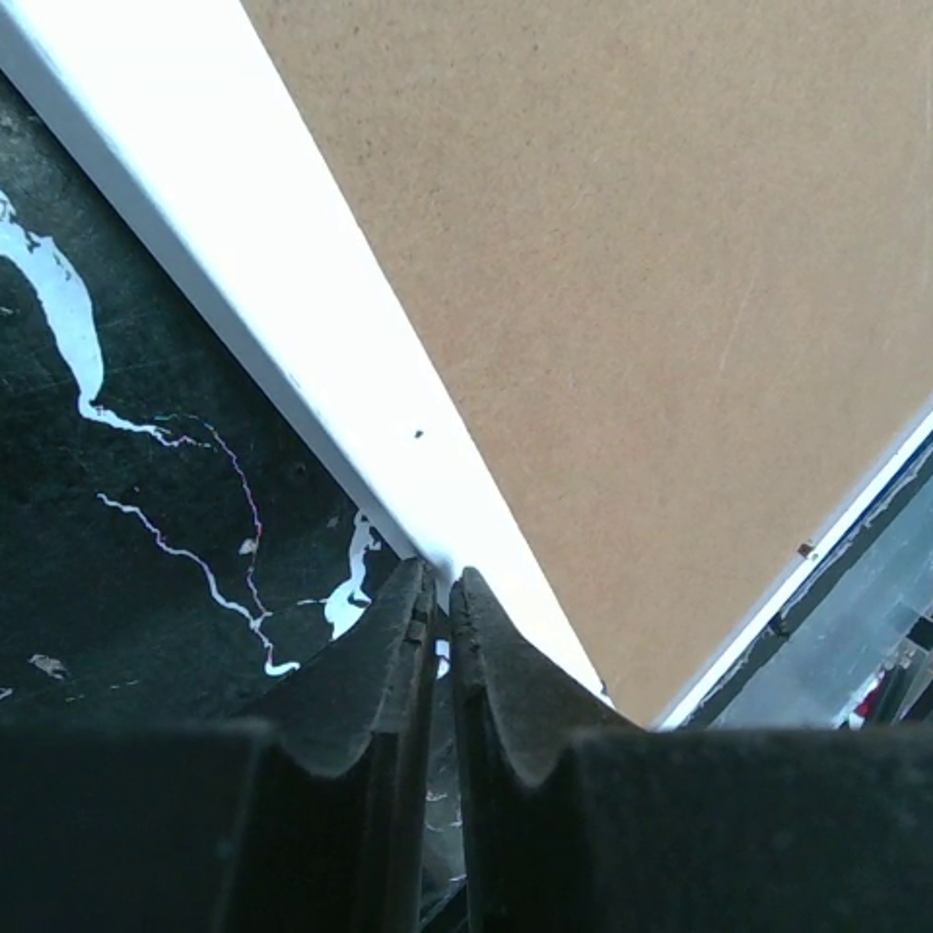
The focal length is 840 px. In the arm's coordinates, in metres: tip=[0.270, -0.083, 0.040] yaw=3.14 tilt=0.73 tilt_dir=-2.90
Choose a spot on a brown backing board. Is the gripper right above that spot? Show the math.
Brown backing board: at (718, 208)
Going straight down, the gripper lands at: (355, 501)
Gap right in the picture ≈ 0.078 m
Gap up in the picture ≈ 0.043 m
Picture right, in the arm's axes = (cos(yaw), sin(yaw)) = (cos(3.14), sin(3.14)) = (-1.000, 0.002)
Picture up, in the arm's axes = (-sin(yaw), cos(yaw)) = (-0.002, -1.000)
Move = gap right × picture right + gap up × picture up = 0.078 × (-1.000, 0.002) + 0.043 × (-0.002, -1.000) = (-0.078, -0.043) m
Goal = tip + move = (0.270, -0.083) + (-0.078, -0.043) = (0.192, -0.126) m
Length of the move = √((-0.078)² + (-0.043)²) = 0.089 m
Lined up (within 0.02 m)? 0.089 ≥ 0.02, so no
